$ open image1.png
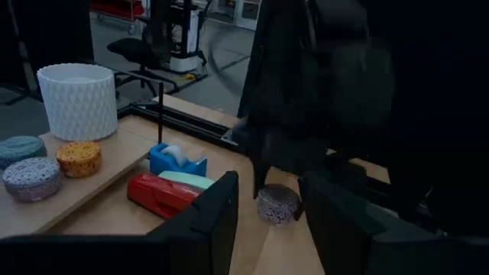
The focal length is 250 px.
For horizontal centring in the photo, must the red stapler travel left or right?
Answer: right
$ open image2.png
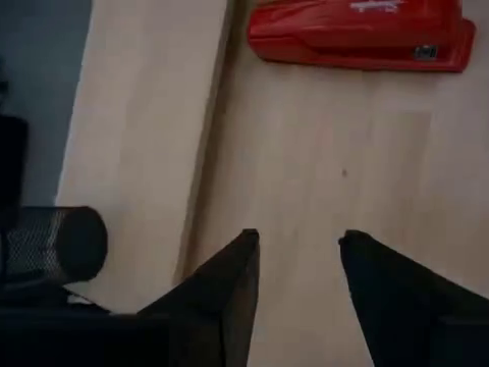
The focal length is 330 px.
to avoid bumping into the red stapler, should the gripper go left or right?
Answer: left
